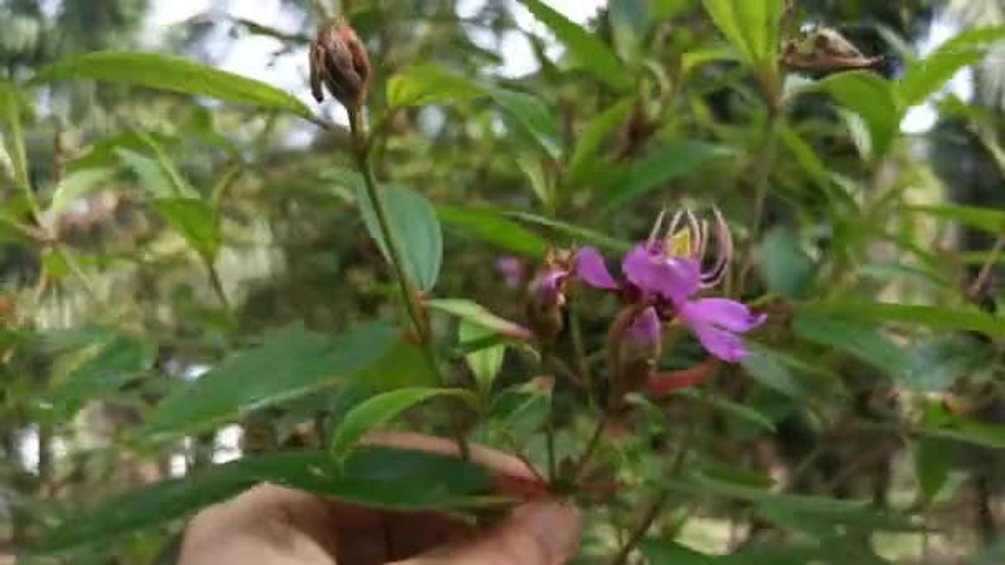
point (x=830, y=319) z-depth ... 43.9 centimetres
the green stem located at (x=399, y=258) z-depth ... 38.7 centimetres
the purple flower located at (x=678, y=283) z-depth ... 39.4 centimetres
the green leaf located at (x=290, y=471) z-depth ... 40.1 centimetres
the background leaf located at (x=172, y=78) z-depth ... 38.5 centimetres
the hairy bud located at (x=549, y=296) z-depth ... 39.9 centimetres
